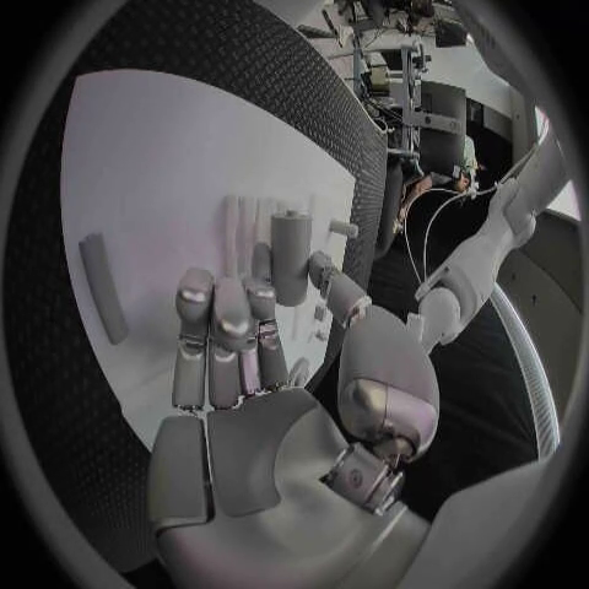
Q: what is distance of the spot at (x=166, y=178) to the camera
In millimeters, please. Leave out the unit.
A: 82
Q: What's the depth of the spot at (x=295, y=194) in this frame? In millimeters, please. Leave out the unit.
A: 182
Q: What is the distance between the spot at (x=350, y=169) and the spot at (x=323, y=230), measured point to point? In millimeters, please. Leave out the unit.
A: 146
Q: distance from camera to the spot at (x=350, y=169)? In millimeters, please. Leave out the unit.
A: 286
Q: Which of these is closer to the viewer: the spot at (x=153, y=369) or the spot at (x=346, y=114)?
A: spot at (x=153, y=369)
Q: depth from camera for the spot at (x=361, y=166)
In millimeters, please. Leave out the unit.
A: 327
